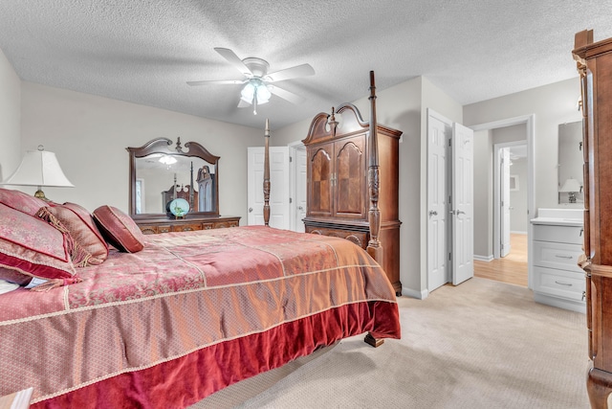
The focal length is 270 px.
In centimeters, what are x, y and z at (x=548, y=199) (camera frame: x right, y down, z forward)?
(294, -6, 334)

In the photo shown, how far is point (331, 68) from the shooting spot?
290cm

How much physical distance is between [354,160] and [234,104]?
2.01 metres

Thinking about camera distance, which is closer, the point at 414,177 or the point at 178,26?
the point at 178,26

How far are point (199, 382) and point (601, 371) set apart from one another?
1626mm

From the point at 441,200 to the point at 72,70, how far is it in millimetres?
4456

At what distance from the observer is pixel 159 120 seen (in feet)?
13.6

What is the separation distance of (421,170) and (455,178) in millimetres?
745

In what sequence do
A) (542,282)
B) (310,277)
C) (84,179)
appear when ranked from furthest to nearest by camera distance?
(84,179) → (542,282) → (310,277)

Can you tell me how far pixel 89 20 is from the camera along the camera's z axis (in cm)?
211

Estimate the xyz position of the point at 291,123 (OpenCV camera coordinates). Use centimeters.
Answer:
(-27, -149, 502)

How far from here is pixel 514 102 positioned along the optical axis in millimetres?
3541

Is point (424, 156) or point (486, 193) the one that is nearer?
point (424, 156)

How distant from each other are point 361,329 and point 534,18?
269 centimetres

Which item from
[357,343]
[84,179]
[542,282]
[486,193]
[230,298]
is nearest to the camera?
[230,298]

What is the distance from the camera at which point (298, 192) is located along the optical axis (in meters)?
5.07

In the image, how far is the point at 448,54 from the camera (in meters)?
2.62

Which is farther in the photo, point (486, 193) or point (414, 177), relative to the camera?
point (486, 193)

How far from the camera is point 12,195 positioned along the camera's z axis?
1.24 meters

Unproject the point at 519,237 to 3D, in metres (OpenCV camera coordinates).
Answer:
(5.85, 0.89, 7.52)

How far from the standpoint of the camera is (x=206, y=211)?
15.1 ft

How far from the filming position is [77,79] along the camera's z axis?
315 cm

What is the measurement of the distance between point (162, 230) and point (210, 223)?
69 centimetres
